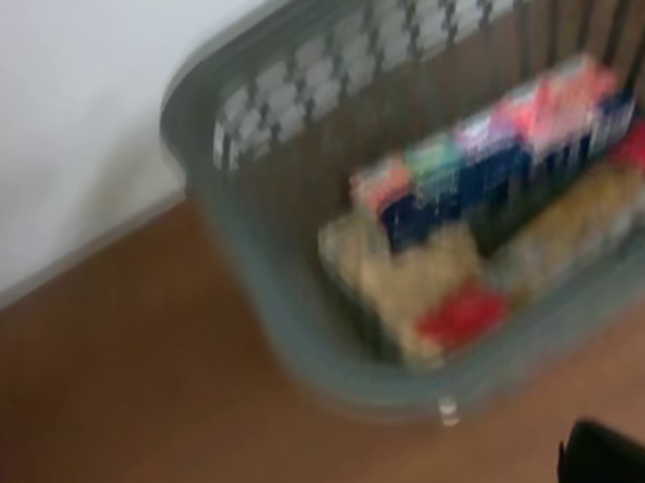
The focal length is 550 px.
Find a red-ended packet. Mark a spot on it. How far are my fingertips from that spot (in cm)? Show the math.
Where the fingertips would meet: pixel (290, 452), depth ≈ 9.5 cm
Red-ended packet: pixel (473, 309), depth ≈ 44.8 cm
Ahead = object depth - fingertip depth = 44.8 - 9.5 = 35.3 cm
Right of the fingertips ≈ 14.5 cm
Down from the fingertips ≈ 0.8 cm
Straight-line distance = √(ahead² + right² + down²) = √(35.3² + 14.5² + 0.8²) = 38.2 cm
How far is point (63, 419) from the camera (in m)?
0.630
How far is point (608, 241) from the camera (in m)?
0.451
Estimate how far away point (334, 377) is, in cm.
25.5
